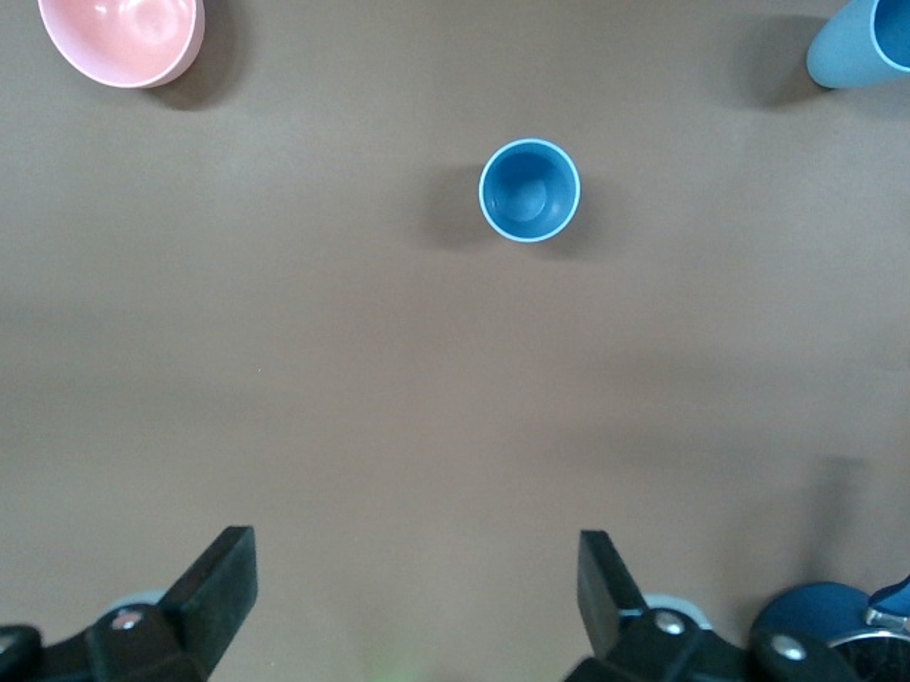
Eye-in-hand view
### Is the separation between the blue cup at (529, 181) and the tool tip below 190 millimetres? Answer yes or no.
No.

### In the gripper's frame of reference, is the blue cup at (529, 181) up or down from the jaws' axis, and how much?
Up 172 millimetres.

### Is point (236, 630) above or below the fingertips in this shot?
Below.

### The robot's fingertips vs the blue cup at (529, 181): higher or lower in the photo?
Lower.

